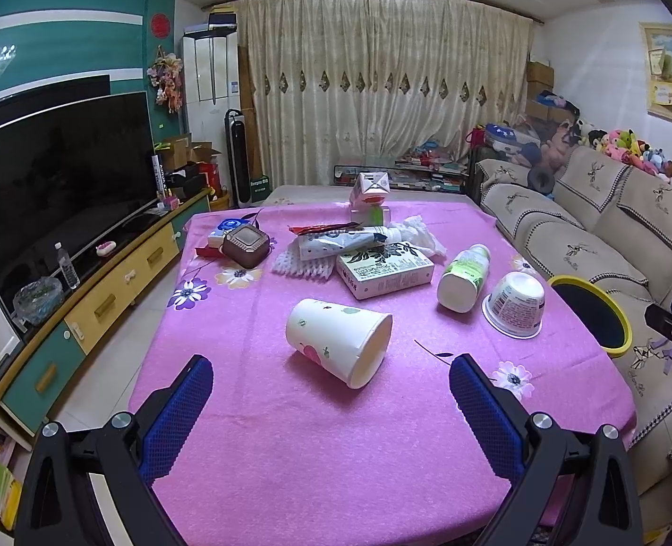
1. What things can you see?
There is a table with a paper cup, a tub, a bottle, a flat box and some packets, plus a TV, a sofa, soft toys, curtains and two gripper arms.
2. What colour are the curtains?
The curtains are cream.
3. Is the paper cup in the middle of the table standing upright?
No, it's lying on its side.
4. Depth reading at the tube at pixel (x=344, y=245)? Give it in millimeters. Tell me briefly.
Maybe 431 mm.
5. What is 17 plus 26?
It's 43.
